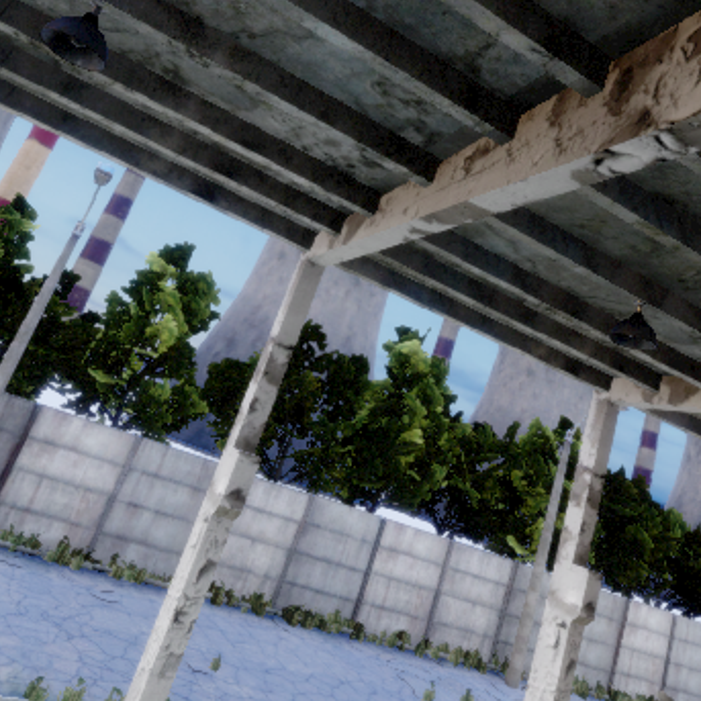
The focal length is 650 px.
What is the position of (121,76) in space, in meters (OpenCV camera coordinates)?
(-2.33, -2.80, 6.36)

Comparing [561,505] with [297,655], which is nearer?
[297,655]

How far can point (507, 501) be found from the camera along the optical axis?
3281cm

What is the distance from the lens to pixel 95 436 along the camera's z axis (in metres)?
20.8

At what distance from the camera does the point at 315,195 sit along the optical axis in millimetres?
8157

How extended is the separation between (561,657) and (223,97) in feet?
31.5

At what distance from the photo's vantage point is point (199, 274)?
2506 cm

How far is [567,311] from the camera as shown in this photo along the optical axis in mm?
8652

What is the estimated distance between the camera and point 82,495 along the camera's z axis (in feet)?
68.0

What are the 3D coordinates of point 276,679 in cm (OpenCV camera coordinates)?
(-169, 757, 1717)

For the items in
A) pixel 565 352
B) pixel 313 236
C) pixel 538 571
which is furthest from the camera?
pixel 538 571

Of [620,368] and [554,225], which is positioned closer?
[554,225]

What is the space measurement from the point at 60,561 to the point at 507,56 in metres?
19.5

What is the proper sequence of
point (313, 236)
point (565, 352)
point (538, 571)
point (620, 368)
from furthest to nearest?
1. point (538, 571)
2. point (565, 352)
3. point (620, 368)
4. point (313, 236)

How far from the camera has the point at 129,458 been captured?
2115 centimetres

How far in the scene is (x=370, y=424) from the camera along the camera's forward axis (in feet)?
95.4

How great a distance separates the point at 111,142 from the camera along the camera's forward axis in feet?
27.0

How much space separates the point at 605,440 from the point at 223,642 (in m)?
11.7

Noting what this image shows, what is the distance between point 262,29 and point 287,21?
0.30m

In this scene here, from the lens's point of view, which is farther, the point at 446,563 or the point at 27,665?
the point at 446,563

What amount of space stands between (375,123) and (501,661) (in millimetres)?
25251

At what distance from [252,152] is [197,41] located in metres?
1.62

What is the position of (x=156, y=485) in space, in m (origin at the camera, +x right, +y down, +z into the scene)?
(-5.96, 3.96, 21.54)
